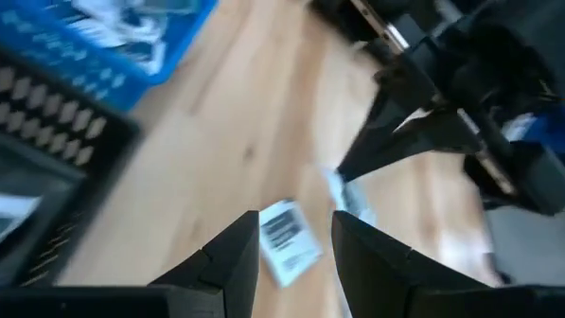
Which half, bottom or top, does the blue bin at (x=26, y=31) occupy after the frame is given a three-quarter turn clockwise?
bottom
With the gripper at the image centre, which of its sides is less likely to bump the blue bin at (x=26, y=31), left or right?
right
